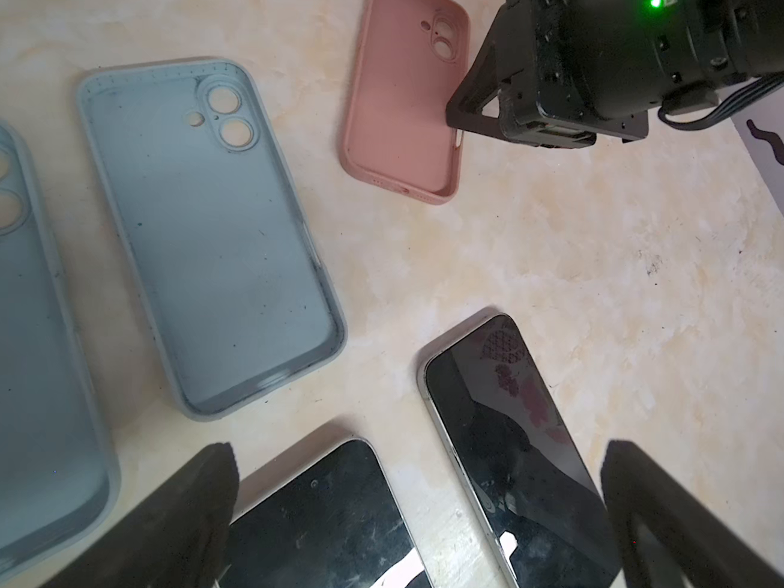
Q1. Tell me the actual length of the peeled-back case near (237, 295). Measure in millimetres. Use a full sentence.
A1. End to end, the peeled-back case near (237, 295) spans about 153 millimetres.

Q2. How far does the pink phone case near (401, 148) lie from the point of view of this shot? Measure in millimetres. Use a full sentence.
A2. From where the picture was taken, the pink phone case near (401, 148) is about 249 millimetres away.

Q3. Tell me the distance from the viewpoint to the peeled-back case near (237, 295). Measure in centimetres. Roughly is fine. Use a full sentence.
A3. Relative to the camera, the peeled-back case near (237, 295) sits at a depth of 18 centimetres.

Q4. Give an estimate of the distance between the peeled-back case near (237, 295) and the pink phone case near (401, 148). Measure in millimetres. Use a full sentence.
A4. The vector from the peeled-back case near (237, 295) to the pink phone case near (401, 148) has a length of 124 millimetres.

